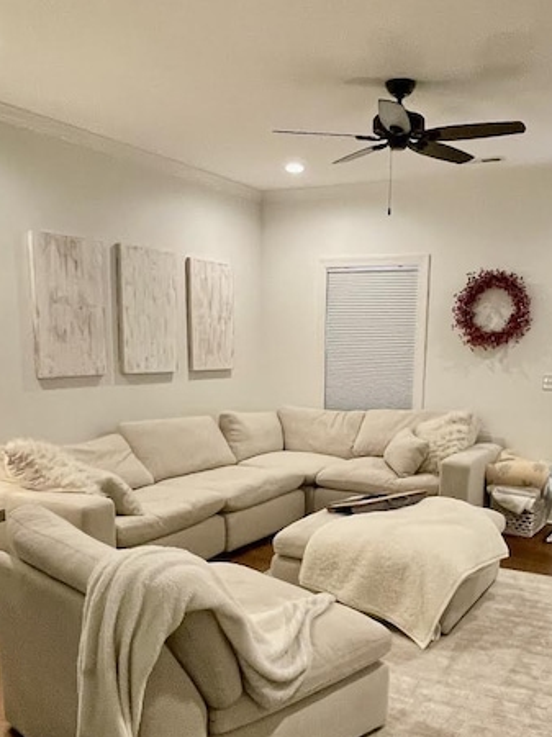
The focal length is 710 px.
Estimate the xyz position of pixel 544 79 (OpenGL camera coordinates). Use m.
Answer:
(1.35, 1.42, -3.75)

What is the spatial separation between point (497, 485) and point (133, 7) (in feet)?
12.4

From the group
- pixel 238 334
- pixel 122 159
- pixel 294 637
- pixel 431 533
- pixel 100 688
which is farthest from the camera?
pixel 238 334

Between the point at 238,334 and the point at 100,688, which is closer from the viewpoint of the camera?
the point at 100,688

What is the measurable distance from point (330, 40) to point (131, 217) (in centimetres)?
245

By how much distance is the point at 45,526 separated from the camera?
244cm

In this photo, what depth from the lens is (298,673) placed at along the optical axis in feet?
6.91

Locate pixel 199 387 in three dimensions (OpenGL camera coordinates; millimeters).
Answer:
(-633, -185, -6112)

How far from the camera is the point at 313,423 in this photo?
6237mm

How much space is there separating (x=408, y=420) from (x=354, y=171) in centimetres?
203

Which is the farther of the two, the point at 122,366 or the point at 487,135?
the point at 122,366

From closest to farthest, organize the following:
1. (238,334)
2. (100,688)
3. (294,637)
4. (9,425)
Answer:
(100,688), (294,637), (9,425), (238,334)

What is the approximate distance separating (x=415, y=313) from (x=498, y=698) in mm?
3951

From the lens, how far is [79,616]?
2.09 m

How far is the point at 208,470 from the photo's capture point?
541 centimetres

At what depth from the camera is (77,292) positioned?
496 cm

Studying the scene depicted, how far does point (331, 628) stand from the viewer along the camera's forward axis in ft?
7.78

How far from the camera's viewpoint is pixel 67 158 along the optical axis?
5003 millimetres

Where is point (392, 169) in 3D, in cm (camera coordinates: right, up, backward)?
(93, 152, -587)

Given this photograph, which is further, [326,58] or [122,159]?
[122,159]

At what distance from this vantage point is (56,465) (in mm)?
4041

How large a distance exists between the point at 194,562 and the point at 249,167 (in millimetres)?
4426

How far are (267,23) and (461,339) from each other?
131 inches
